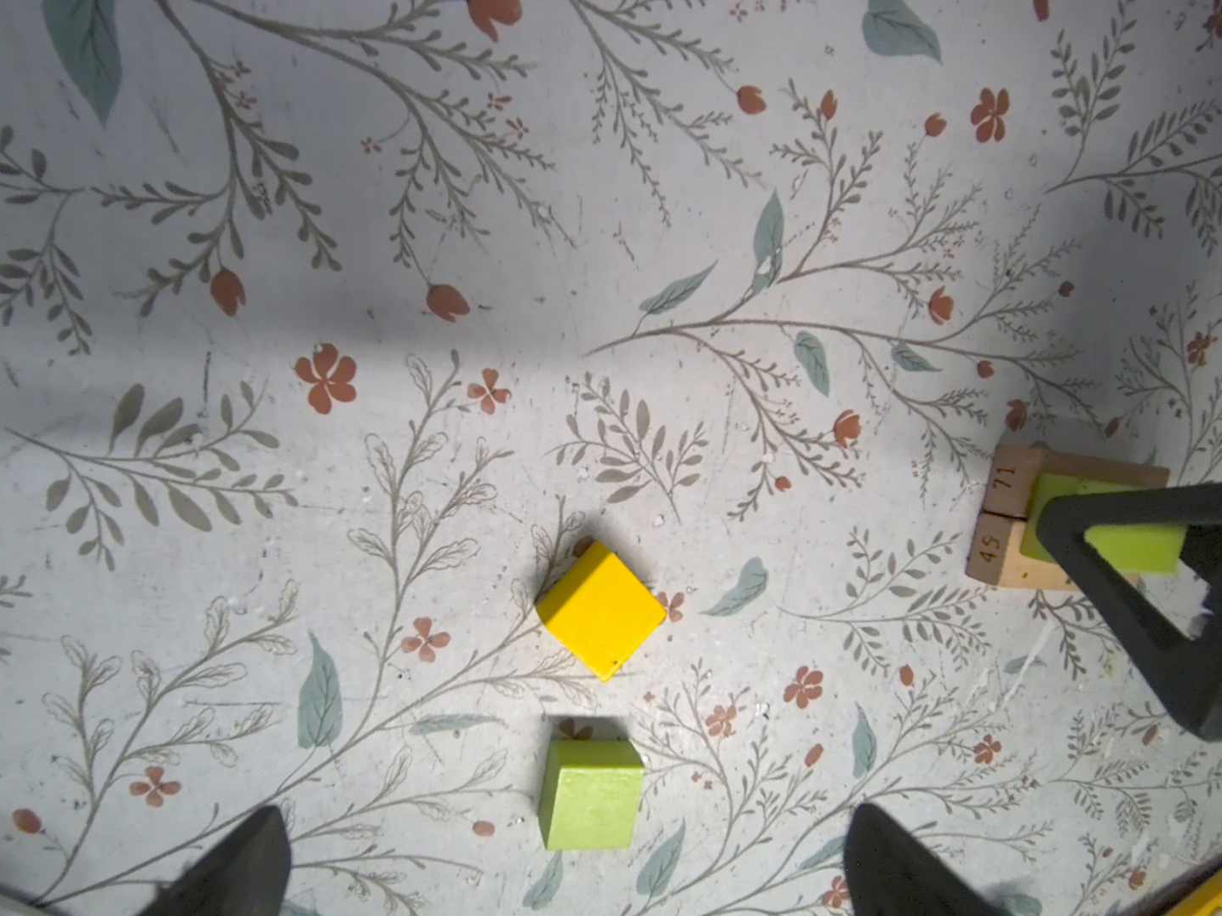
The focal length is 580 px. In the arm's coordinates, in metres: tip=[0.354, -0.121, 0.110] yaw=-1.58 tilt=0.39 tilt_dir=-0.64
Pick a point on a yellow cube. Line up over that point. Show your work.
Yellow cube: pixel (601, 609)
Spot straight below the gripper: (488, 629)
Offset right in the image ~ 0.034 m
Offset up in the image ~ 0.008 m
Image right, in the arm's axes = (cos(yaw), sin(yaw)) = (cos(-1.58), sin(-1.58)) = (-0.009, -1.000)
Image up, in the arm's axes = (-sin(yaw), cos(yaw)) = (1.000, -0.009)
Move = offset right * image right + offset up * image up = 0.034 * (-0.009, -1.000) + 0.008 * (1.000, -0.009) = (0.008, -0.034) m
Goal = tip + move = (0.354, -0.121) + (0.008, -0.034) = (0.362, -0.155) m
Distance to move = sqrt(0.008**2 + (-0.034)**2) = 0.035 m
Lined up before moving (within 0.02 m)? 0.035 >= 0.02, so no
